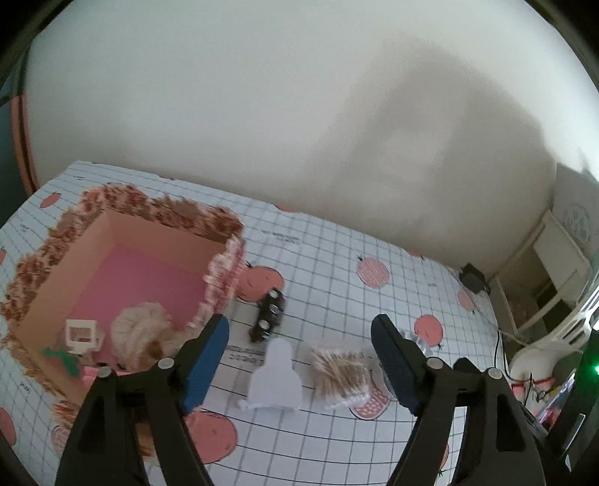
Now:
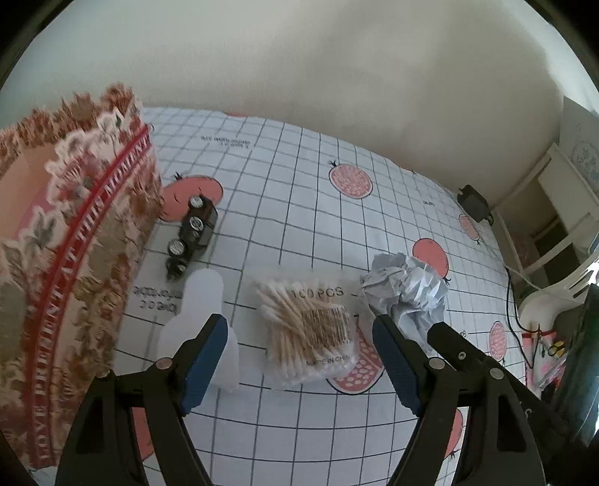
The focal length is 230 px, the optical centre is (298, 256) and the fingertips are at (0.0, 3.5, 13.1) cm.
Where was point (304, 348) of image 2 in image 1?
[339, 388]
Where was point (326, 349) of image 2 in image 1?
[351, 388]
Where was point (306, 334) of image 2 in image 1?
[340, 379]
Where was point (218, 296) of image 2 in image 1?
[290, 356]
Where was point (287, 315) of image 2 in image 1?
[330, 368]
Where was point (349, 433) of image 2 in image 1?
[362, 445]
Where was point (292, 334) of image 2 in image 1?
[332, 379]
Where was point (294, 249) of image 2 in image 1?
[332, 326]
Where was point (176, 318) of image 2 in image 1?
[262, 368]
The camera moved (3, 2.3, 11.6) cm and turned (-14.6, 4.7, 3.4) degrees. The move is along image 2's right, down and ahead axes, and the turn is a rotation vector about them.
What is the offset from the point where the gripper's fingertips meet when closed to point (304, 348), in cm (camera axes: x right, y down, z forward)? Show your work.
Match in image 1: (339, 388)
Lens distortion: too large to triangulate
Depth by eye ≈ 14.5 cm
Right of the camera ≈ 0.4 cm
Down from the camera ≈ 6.2 cm
Offset = (right, down, depth) − fingertips = (0.4, 6.2, 14.5) − (0.0, 3.5, 13.1) = (0.4, 2.7, 1.4) cm
Between the fingers? no
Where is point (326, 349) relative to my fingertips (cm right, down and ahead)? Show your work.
Match in image 1: (351, 388)
Lens distortion: too large to triangulate
Depth by eye ≈ 14.8 cm
Right of the camera ≈ 1.9 cm
Down from the camera ≈ 6.4 cm
Offset = (right, down, depth) − fingertips = (1.9, 6.4, 14.8) − (0.0, 3.5, 13.1) = (1.9, 2.9, 1.7) cm
Between the fingers? no
